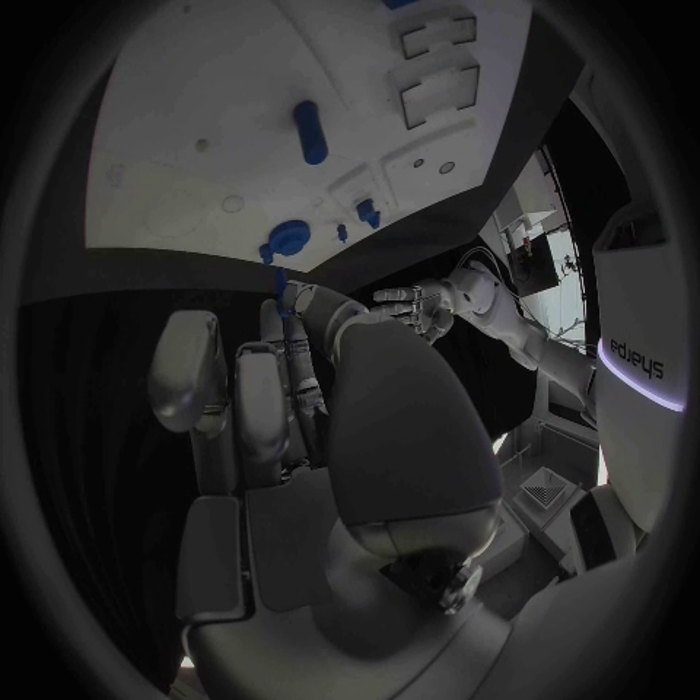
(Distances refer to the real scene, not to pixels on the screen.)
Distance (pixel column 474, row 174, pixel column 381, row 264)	35.5cm
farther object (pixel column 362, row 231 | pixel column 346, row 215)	pixel column 362, row 231
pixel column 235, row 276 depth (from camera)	30.1cm
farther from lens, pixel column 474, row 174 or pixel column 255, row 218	pixel column 474, row 174
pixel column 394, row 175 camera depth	20.0cm
